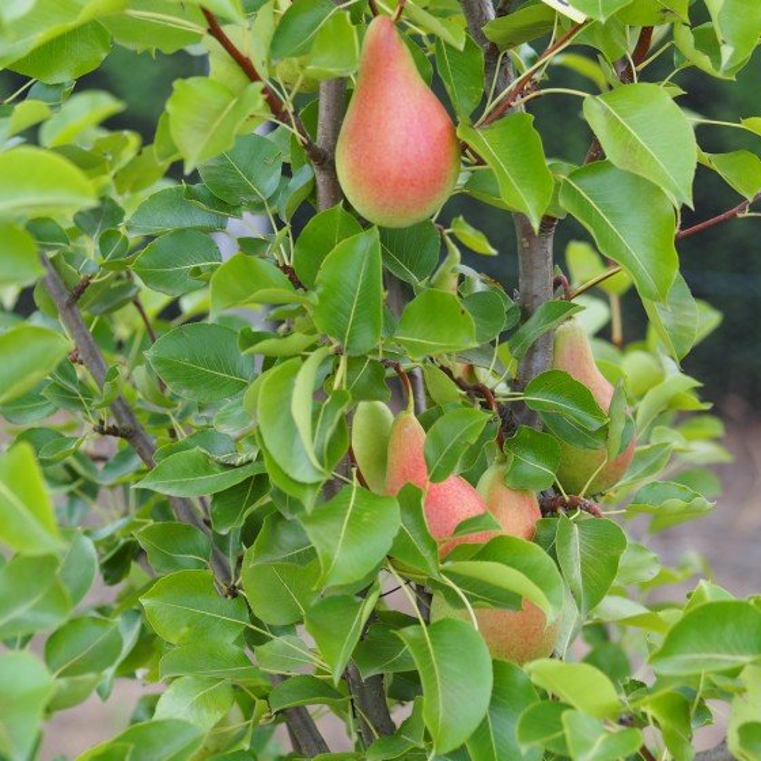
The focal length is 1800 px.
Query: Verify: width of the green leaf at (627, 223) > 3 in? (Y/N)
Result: N
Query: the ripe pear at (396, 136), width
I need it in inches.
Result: Approx. 2.2 in
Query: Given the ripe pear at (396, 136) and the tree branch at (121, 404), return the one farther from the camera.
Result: The tree branch
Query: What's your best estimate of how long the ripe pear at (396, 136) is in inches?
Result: Approx. 4.0 in
